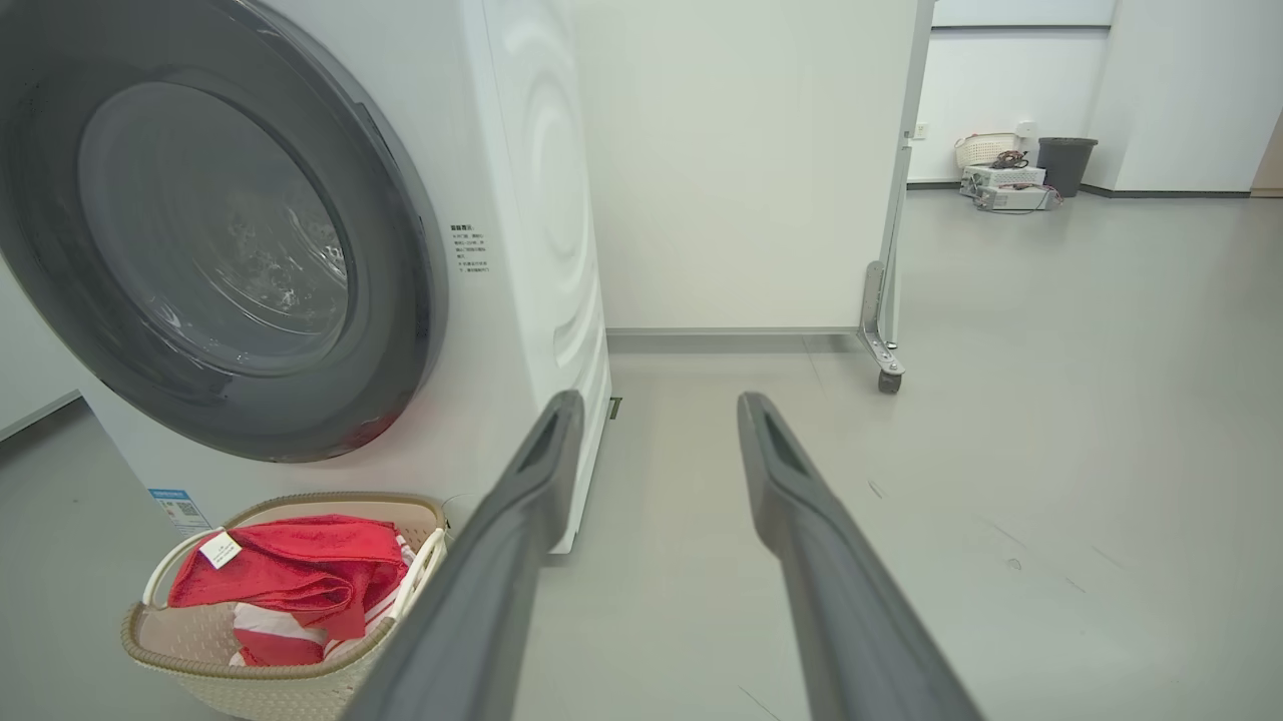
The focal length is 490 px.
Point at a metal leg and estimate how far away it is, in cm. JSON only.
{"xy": [875, 276], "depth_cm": 102.3}
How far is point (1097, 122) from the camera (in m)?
2.412
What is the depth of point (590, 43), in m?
0.884
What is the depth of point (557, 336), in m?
0.634
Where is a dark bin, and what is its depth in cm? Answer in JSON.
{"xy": [1062, 151], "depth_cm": 238.1}
